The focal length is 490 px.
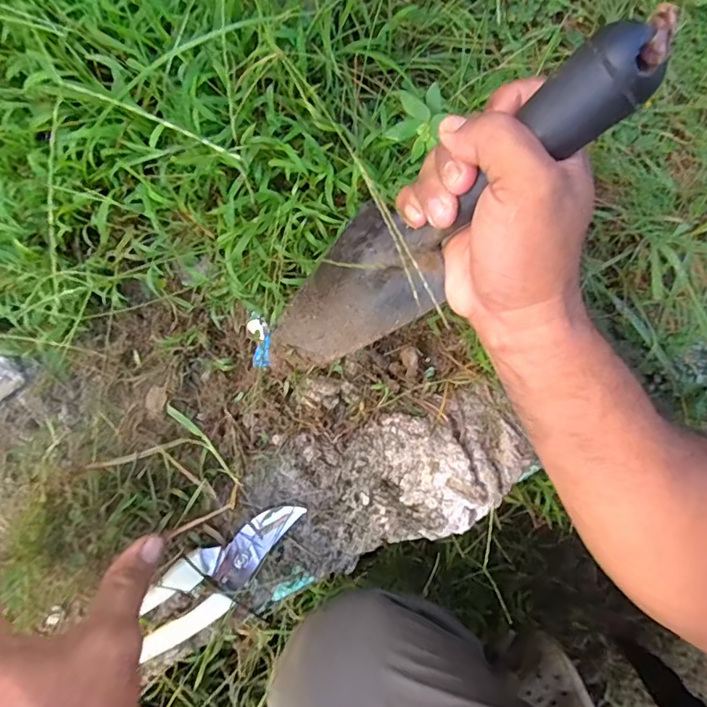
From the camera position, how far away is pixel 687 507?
0.770 feet

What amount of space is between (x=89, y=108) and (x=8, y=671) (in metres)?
0.288

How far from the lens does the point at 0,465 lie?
37.9cm

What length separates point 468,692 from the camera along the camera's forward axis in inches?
13.38

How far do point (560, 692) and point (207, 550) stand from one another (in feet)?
1.487

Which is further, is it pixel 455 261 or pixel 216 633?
pixel 216 633

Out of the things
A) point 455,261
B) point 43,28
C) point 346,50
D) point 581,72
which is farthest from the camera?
point 346,50

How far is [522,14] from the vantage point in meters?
0.381

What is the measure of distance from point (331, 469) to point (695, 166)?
0.380 m

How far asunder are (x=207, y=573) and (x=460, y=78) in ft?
1.343

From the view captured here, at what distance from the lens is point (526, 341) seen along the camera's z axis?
0.704 ft

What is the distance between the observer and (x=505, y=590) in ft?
1.875

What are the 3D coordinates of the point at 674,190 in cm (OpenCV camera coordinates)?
(26.9, -13.6, 36.8)

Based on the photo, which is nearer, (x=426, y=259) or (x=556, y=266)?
(x=556, y=266)

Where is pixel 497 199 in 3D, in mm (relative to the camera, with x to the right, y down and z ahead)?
(58, -61, 183)

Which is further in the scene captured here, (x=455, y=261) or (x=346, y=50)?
(x=346, y=50)

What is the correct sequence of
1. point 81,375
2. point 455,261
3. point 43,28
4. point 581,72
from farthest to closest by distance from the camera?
point 81,375 > point 43,28 > point 455,261 > point 581,72

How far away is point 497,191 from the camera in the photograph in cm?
18.3

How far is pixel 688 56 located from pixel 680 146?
0.288 ft

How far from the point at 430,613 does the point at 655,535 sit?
206mm

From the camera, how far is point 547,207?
176 millimetres

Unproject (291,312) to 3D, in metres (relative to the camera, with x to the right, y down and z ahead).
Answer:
(-0.036, -0.026, 0.299)

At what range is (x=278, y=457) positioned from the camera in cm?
36.4
